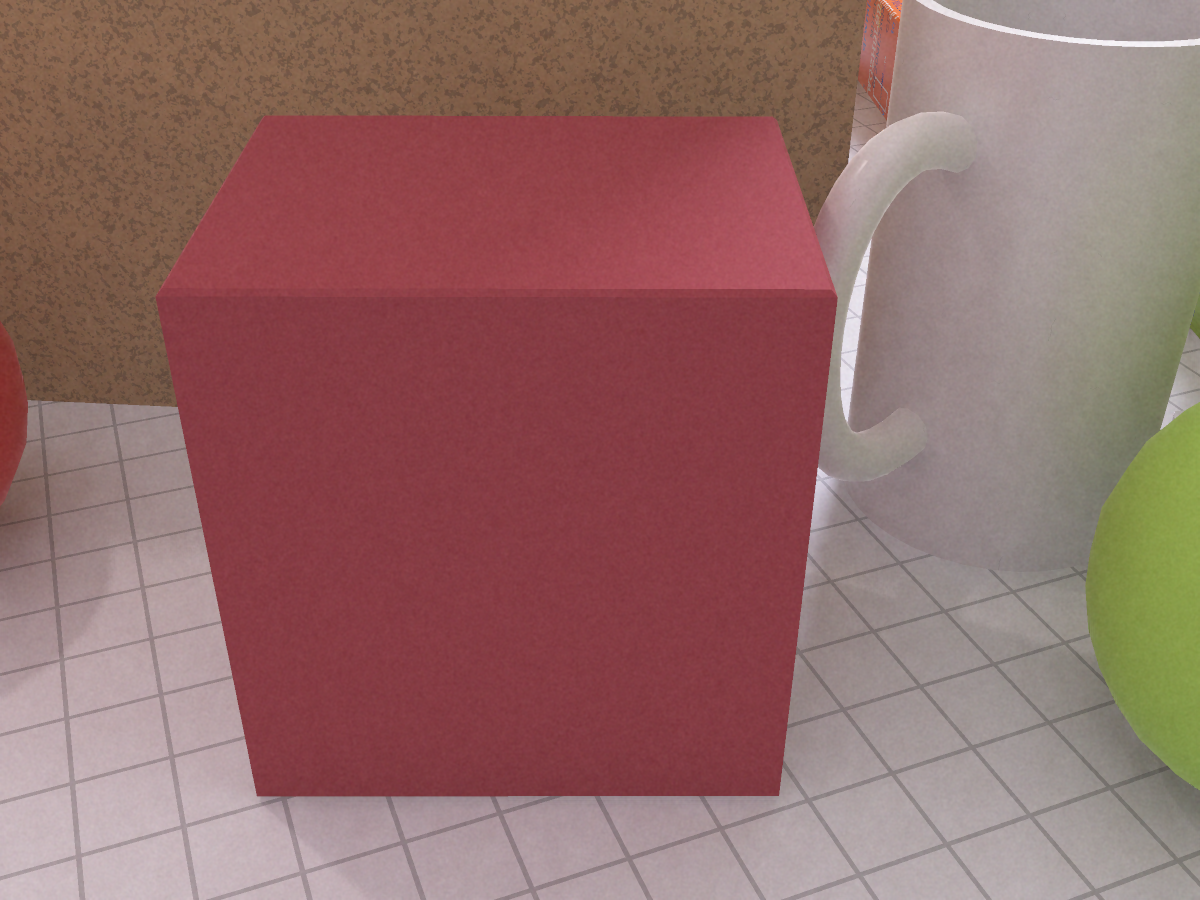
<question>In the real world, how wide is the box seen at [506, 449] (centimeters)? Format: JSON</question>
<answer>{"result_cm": 8.8}</answer>
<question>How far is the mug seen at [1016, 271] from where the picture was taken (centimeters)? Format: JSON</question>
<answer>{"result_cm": 24.1}</answer>
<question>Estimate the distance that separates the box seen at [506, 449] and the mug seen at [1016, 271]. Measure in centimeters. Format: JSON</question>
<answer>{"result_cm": 11.0}</answer>
